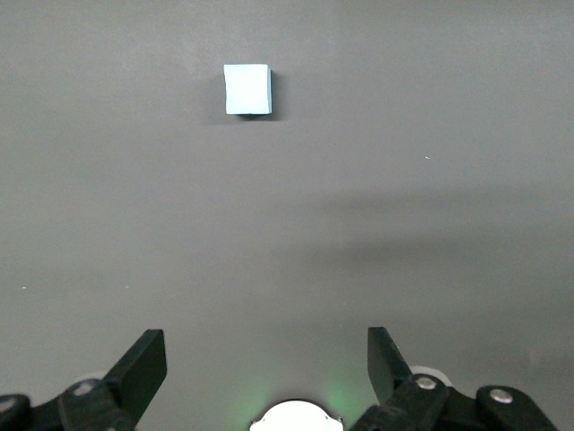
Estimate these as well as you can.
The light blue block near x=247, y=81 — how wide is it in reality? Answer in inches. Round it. My estimate is 2 in.
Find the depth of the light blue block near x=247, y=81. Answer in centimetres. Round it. 46 cm.
